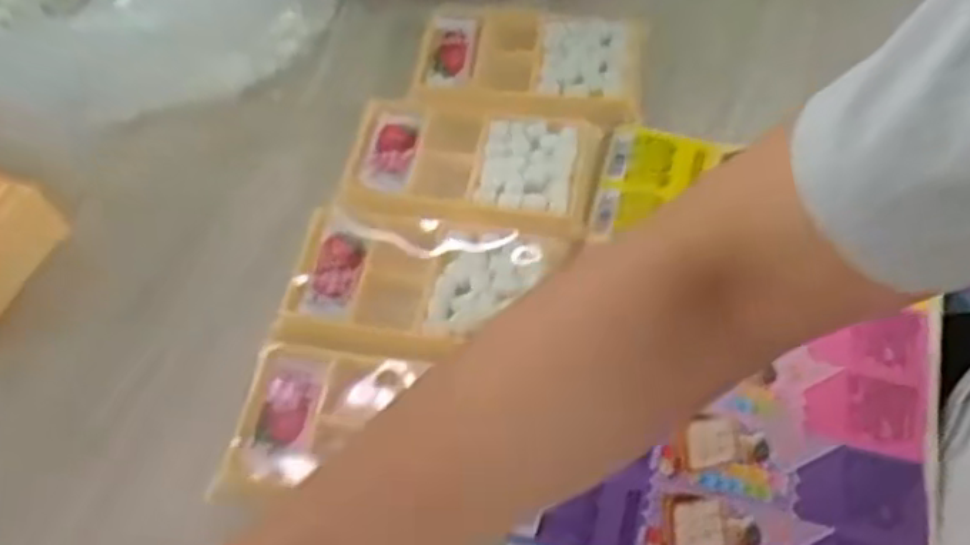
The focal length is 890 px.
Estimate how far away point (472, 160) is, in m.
0.467
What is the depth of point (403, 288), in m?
0.430
